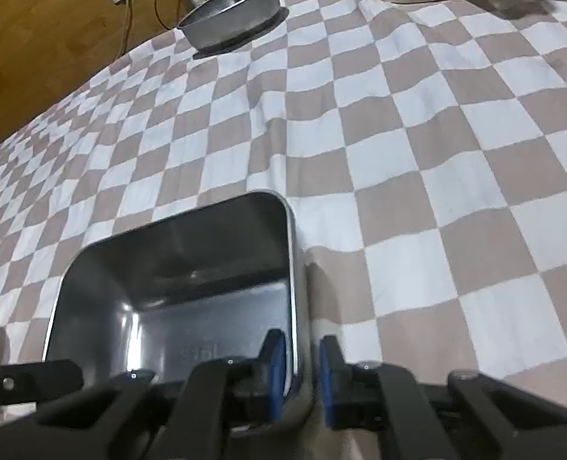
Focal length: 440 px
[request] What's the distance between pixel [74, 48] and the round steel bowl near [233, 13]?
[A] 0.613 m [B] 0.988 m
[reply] B
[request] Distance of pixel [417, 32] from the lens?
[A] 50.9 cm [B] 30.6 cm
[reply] B
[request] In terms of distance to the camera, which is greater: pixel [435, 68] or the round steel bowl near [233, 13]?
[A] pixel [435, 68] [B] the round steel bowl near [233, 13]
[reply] B
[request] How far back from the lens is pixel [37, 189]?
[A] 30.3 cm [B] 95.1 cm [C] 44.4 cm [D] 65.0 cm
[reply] C
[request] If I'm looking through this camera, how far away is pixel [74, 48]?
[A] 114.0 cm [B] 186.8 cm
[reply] A
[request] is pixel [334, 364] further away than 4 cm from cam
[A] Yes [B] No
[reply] A
